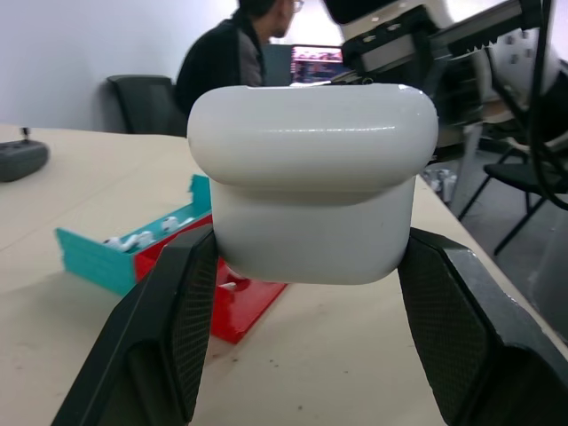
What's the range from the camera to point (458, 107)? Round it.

About 6 inches.

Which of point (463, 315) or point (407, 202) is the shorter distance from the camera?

Point (463, 315).

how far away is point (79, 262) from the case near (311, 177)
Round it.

About 9 inches.

